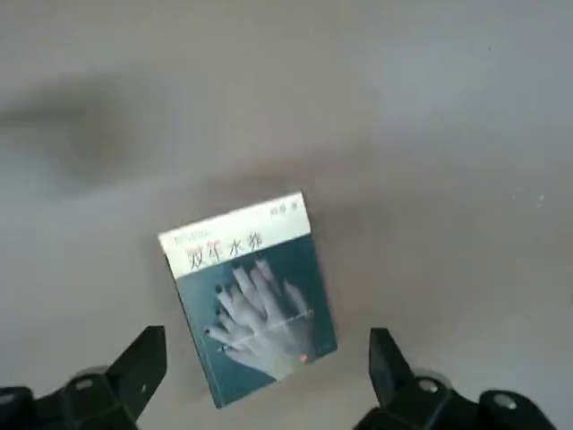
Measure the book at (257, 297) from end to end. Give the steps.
Physical span ≈ 21.2 cm
Edge pixels: (229, 212), (284, 376)
Span in pixels = √((284 − 229)² + (376 − 212)²) = 173 px
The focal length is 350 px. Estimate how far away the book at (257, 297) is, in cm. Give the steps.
Depth = focal length × physical span ÷ span in pixels = 350 × 21.2 ÷ 173 = 42.9 cm
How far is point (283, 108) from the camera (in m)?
0.40
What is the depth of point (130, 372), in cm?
11.0
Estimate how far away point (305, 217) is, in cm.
41.2
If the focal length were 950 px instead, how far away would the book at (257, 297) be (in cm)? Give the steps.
Depth = focal length × physical span ÷ span in pixels = 950 × 21.2 ÷ 173 = 116.4 cm
